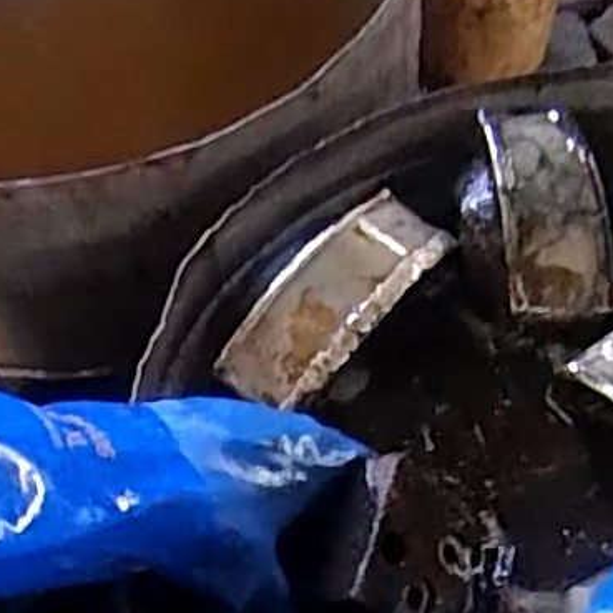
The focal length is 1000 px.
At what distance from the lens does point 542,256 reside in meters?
0.56

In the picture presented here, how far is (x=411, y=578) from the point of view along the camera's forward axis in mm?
428

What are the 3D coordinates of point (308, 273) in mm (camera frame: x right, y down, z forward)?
(1, -18, 551)

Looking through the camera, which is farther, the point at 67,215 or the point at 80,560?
the point at 67,215

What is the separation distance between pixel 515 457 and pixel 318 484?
0.14 meters

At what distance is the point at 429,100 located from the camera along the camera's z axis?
2.067 feet

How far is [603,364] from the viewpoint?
52.6 centimetres

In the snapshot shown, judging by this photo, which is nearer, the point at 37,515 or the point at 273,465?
the point at 37,515

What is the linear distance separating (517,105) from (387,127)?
8.6 centimetres

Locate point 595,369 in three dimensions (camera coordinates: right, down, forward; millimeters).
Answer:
(151, 33, 524)

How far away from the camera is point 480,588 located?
472 millimetres

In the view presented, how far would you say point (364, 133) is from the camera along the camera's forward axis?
24.48 inches

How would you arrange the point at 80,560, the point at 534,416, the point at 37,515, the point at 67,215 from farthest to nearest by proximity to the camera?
the point at 67,215 > the point at 534,416 > the point at 80,560 > the point at 37,515

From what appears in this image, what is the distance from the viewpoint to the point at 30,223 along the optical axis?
0.62 metres

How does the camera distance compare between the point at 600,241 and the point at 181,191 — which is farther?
the point at 181,191

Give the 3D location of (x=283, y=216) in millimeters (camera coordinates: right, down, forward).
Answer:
(-14, -55, 619)

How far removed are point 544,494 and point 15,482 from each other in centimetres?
29.2

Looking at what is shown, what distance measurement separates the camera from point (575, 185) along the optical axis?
572 mm

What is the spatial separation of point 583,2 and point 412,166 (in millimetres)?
596

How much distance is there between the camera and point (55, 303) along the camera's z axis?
0.67 meters

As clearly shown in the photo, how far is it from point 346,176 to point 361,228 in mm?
79

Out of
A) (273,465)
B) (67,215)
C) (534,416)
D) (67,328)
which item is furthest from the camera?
(67,328)
